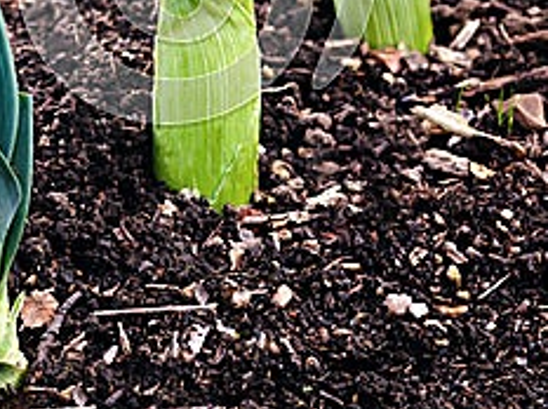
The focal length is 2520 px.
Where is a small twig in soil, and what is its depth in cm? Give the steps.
Location: (154, 311)
Endpoints: (92, 313), (215, 306)
Apparent size = √((215 − 92)² + (313 − 306)²) = 123 px
True size ≈ 4.5 cm
Distance from the camera = focal length × true size / apparent size = 2520 × 4.5 / 123 = 92.2 cm
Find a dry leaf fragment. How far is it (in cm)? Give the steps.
Location: (459, 125)
Endpoints: (412, 109), (523, 149)
Apparent size = √((523 − 412)² + (149 − 109)²) = 118 px
True size ≈ 4.9 cm
Distance from the camera = focal length × true size / apparent size = 2520 × 4.9 / 118 = 104.6 cm
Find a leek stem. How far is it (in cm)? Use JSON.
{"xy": [208, 85], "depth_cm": 94.5}
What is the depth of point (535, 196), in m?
1.01
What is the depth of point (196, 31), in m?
0.94
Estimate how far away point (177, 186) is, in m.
0.98
